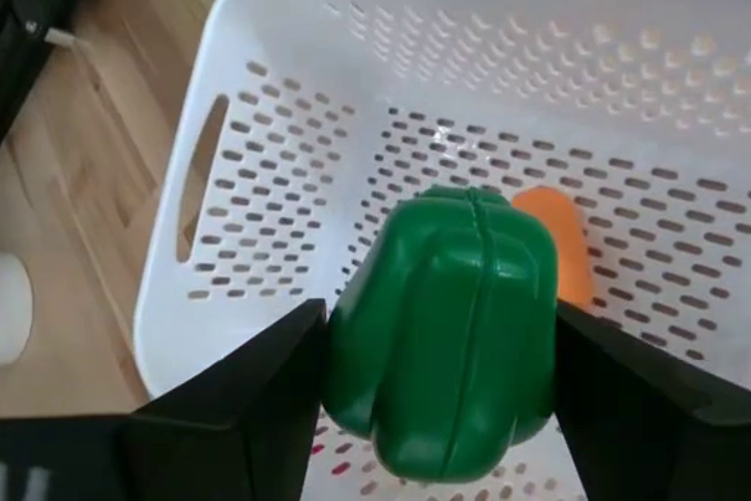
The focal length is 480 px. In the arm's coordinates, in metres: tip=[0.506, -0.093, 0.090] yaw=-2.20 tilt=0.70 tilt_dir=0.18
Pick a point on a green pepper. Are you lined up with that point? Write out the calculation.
Green pepper: pixel (446, 329)
Spot straight below the gripper: (439, 318)
Error right in the picture ≈ 0.014 m
Error up in the picture ≈ 0.000 m
Picture right, in the arm's axes = (cos(yaw), sin(yaw)) = (cos(-2.20), sin(-2.20)) = (-0.589, -0.808)
Picture up, in the arm's axes = (-sin(yaw), cos(yaw)) = (0.808, -0.589)
Move = error right · picture right + error up · picture up = 0.014 · (-0.589, -0.808) + 0.000 · (0.808, -0.589) = (-0.008, -0.011) m
Target = tip + move = (0.506, -0.093) + (-0.008, -0.011) = (0.498, -0.104) m
Distance to move = √((-0.008)² + (-0.011)²) = 0.014 m
Lined up (within 0.02 m)? 0.014 < 0.02, so yes
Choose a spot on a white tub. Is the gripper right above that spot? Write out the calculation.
White tub: pixel (737, 106)
Spot straight below the gripper: (439, 318)
Error right in the picture ≈ 0.064 m
Error up in the picture ≈ 0.055 m
Picture right, in the arm's axes = (cos(yaw), sin(yaw)) = (cos(-2.20), sin(-2.20)) = (-0.589, -0.808)
Picture up, in the arm's axes = (-sin(yaw), cos(yaw)) = (0.808, -0.589)
Move = error right · picture right + error up · picture up = 0.064 · (-0.589, -0.808) + 0.055 · (0.808, -0.589) = (0.007, -0.084) m
Target = tip + move = (0.506, -0.093) + (0.007, -0.084) = (0.513, -0.177) m
Distance to move = √(0.007² + (-0.084)²) = 0.084 m
Lined up (within 0.02 m)? 0.084 ≥ 0.02, so no
